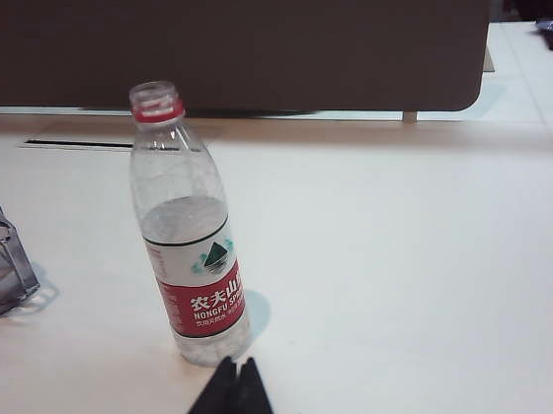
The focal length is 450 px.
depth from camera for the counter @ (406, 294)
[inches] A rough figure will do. It's roughly 16 in from the lens.
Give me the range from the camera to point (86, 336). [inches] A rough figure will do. Roughly 16 in.
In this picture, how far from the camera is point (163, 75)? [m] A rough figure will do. Roughly 0.82 m from the viewpoint.
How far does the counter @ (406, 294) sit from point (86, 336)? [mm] It's about 296 mm.
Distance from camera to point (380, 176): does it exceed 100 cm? no
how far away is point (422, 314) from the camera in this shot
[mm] Maybe 392 mm.
